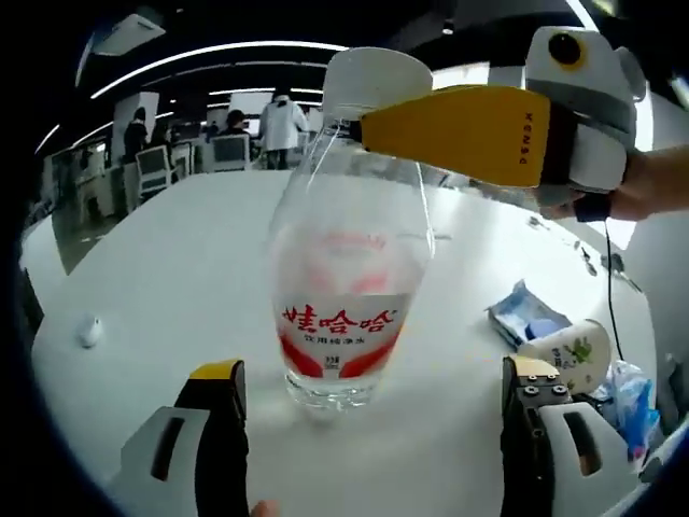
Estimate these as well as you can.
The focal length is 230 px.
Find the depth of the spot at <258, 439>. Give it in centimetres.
9.7
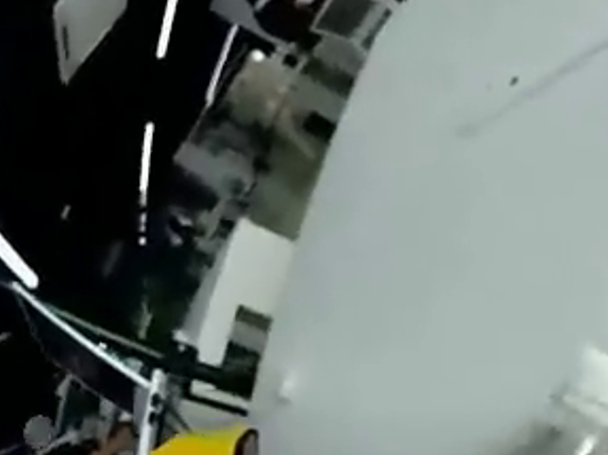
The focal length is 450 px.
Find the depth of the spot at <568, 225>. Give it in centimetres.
19.8
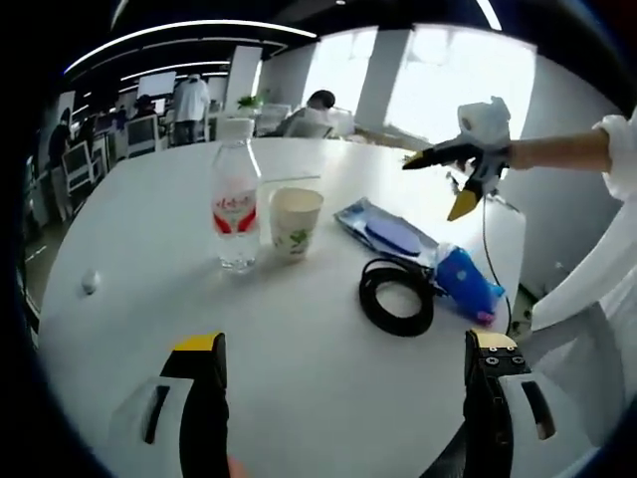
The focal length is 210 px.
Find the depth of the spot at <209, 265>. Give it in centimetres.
24.0
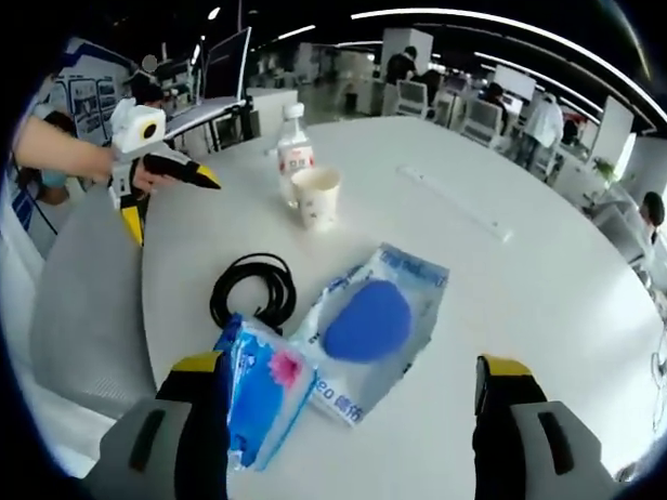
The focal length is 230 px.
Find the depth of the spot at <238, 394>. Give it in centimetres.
16.4
